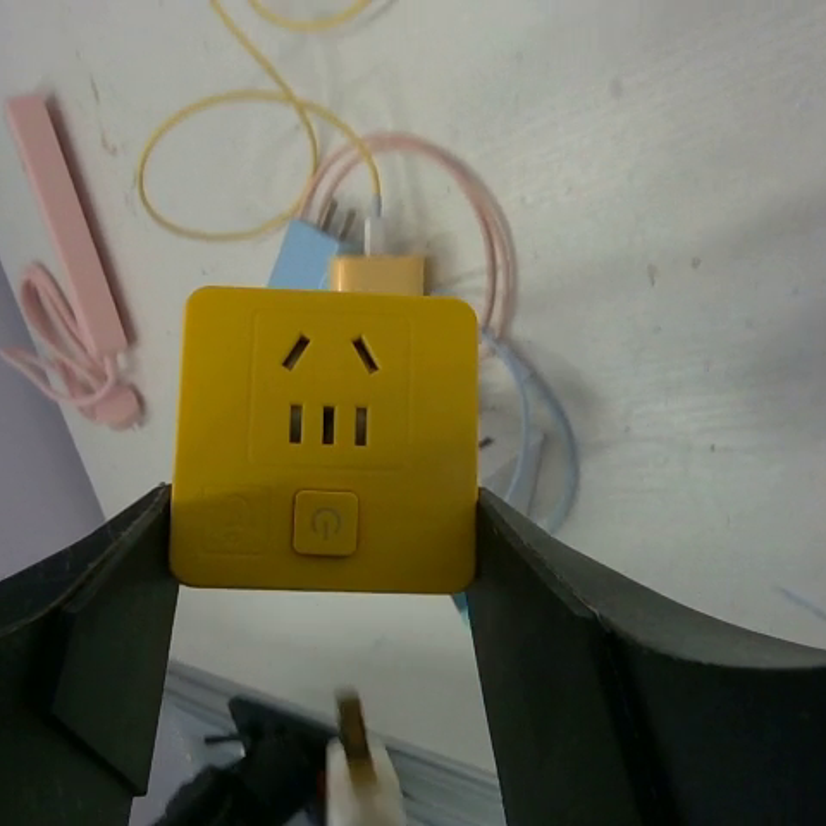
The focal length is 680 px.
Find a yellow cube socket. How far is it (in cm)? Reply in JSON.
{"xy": [326, 451], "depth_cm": 12.5}
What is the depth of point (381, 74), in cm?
29.6
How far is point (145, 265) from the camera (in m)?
0.50
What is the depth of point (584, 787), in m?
0.08
